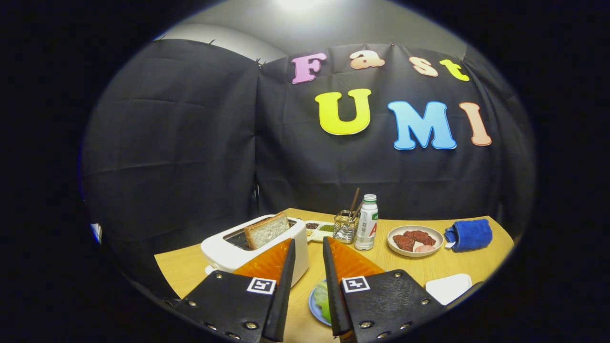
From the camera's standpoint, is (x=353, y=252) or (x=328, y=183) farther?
(x=328, y=183)

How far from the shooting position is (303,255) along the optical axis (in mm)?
316

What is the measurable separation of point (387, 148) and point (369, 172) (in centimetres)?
16.4

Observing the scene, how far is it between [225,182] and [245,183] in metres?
0.152

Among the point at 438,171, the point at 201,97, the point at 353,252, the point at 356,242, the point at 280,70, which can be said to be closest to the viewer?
the point at 353,252

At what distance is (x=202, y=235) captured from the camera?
2.302 ft

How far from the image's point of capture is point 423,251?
32.8 centimetres

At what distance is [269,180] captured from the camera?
3.293ft

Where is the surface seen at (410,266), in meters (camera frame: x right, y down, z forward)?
(0.278, 0.284, 0.295)

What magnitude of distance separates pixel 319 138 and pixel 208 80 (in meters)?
0.864

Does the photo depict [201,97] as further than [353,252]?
Yes

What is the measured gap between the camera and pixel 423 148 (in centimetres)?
61.1

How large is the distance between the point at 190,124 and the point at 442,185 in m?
1.382

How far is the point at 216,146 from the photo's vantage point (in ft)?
2.587

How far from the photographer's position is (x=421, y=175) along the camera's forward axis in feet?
2.051

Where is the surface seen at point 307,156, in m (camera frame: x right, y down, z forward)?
(-0.013, -0.131, 0.860)

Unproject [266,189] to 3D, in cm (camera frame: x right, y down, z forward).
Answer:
(-29.3, 9.6, 102.6)

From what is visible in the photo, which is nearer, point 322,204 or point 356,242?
point 356,242

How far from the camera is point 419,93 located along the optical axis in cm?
57.2

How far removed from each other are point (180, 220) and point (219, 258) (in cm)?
72.3

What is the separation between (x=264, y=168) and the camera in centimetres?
100.6

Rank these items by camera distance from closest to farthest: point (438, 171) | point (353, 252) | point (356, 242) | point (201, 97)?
point (353, 252)
point (356, 242)
point (438, 171)
point (201, 97)

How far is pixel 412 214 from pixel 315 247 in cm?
53.6
